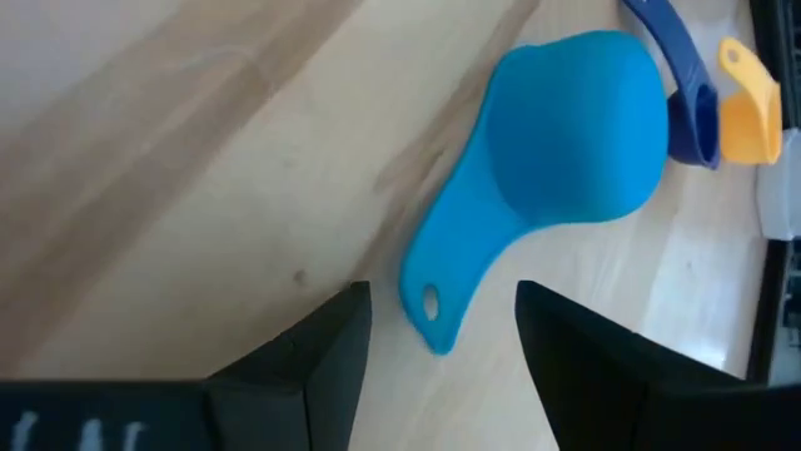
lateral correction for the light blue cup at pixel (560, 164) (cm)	right by 3.9
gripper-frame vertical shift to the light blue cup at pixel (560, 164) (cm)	up by 2.9
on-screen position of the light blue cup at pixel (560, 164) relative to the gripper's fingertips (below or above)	above
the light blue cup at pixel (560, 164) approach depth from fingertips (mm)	30
